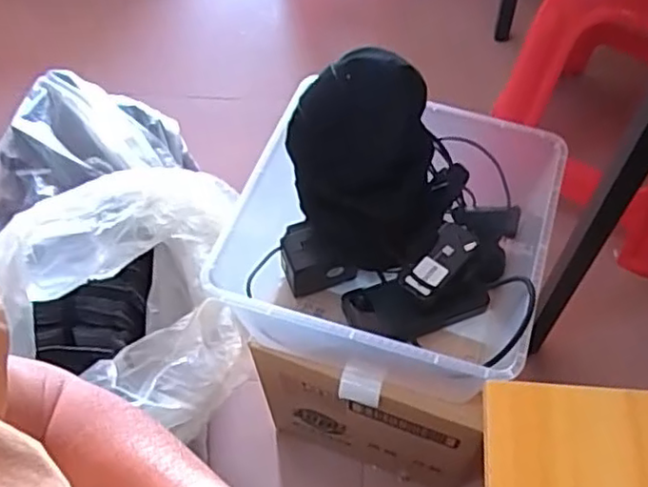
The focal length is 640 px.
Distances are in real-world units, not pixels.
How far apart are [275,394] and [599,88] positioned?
98.2 cm

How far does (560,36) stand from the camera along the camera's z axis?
0.913 meters

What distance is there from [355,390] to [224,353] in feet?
0.662

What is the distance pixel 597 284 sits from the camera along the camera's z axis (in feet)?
3.626

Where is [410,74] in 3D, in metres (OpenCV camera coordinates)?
(0.093, -0.176, 0.685)

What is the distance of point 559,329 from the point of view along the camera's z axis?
1.145 metres

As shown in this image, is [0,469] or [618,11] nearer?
[0,469]

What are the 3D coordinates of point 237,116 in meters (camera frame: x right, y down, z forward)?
(-0.176, -0.261, 1.392)

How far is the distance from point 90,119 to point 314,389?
47.8 cm

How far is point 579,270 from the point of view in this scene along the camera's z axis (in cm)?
75.7

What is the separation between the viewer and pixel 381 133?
2.228 feet

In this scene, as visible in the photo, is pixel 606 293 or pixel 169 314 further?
pixel 606 293

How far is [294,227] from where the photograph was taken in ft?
2.331

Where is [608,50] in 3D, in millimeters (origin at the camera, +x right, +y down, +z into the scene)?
(576, -388, 1280)

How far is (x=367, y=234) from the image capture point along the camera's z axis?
2.211 feet

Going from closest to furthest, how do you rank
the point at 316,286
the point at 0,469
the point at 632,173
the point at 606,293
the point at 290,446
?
the point at 0,469 → the point at 632,173 → the point at 316,286 → the point at 290,446 → the point at 606,293

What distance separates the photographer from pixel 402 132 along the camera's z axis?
677mm

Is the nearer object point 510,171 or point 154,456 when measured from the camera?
point 154,456

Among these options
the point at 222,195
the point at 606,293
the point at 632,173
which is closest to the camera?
the point at 632,173

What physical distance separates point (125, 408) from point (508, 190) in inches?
21.25

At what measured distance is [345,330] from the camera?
1.820 feet

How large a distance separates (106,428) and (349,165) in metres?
0.423

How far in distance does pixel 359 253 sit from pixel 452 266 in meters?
0.102
